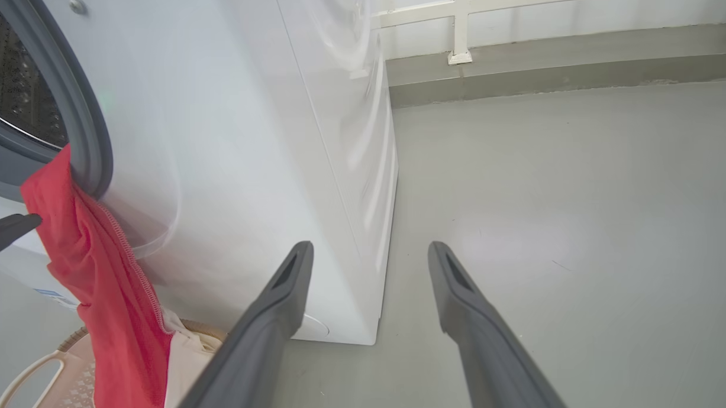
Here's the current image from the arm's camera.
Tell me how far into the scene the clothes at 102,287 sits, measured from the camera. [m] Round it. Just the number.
0.27

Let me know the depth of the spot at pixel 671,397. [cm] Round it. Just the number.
31

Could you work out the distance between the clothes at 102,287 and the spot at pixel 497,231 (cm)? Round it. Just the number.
59

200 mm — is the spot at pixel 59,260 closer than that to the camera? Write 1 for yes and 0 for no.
0

